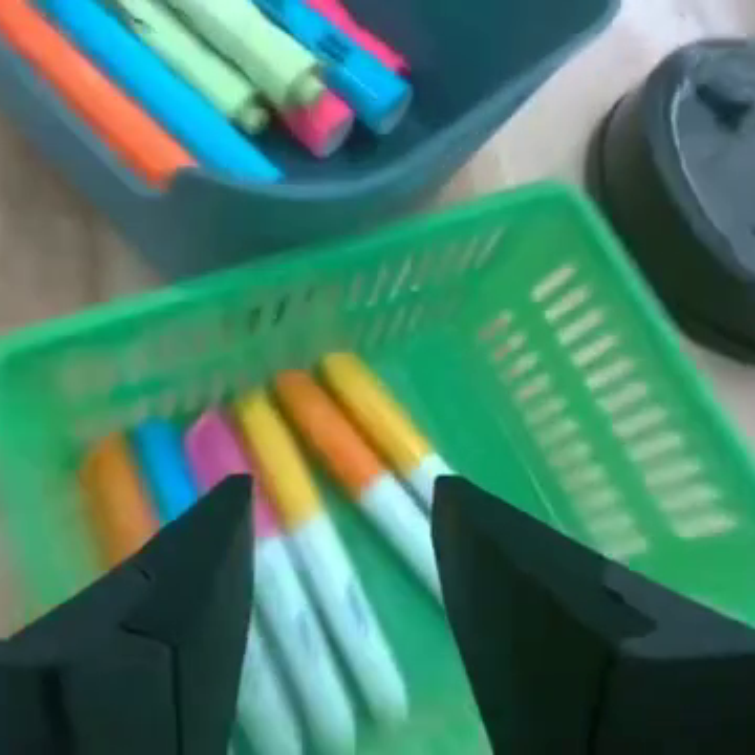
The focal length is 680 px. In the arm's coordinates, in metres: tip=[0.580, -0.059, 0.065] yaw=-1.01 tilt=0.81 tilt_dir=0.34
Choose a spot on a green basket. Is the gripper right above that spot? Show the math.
Green basket: at (613, 357)
Going straight down, the gripper lands at: (262, 561)
Error right in the picture ≈ 0.086 m
Error up in the picture ≈ 0.051 m
Picture right, in the arm's axes = (cos(yaw), sin(yaw)) = (cos(-1.01), sin(-1.01)) = (0.532, -0.847)
Picture up, in the arm's axes = (-sin(yaw), cos(yaw)) = (0.847, 0.532)
Move = error right × picture right + error up × picture up = 0.086 × (0.532, -0.847) + 0.051 × (0.847, 0.532) = (0.089, -0.046) m
Goal = tip + move = (0.580, -0.059) + (0.089, -0.046) = (0.669, -0.105) m
Length of the move = √(0.089² + (-0.046)²) = 0.100 m
Lined up (within 0.02 m)? 0.100 ≥ 0.02, so no
